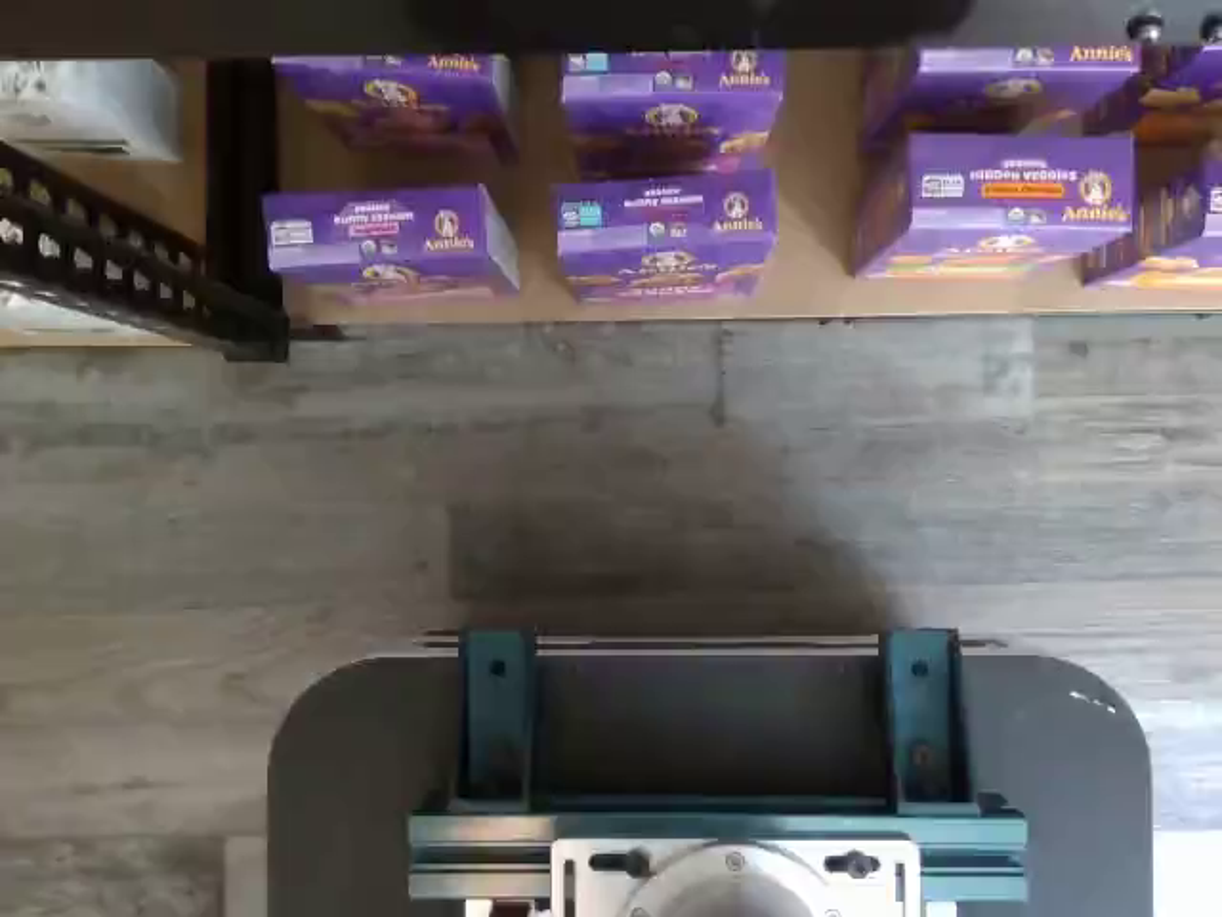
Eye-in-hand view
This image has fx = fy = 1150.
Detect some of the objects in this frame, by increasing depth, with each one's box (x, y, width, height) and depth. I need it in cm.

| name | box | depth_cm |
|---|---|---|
| black metal shelf frame | [0, 61, 288, 300] | 63.0 |
| purple snack box | [855, 134, 279, 145] | 71.5 |
| purple snack box | [554, 170, 223, 130] | 72.3 |
| purple snack box | [263, 185, 256, 113] | 72.7 |
| purple snack box | [561, 50, 224, 130] | 75.4 |
| purple snack box | [1081, 149, 141, 141] | 75.8 |
| purple snack box | [861, 44, 279, 103] | 76.1 |
| purple snack box | [273, 53, 241, 106] | 80.8 |

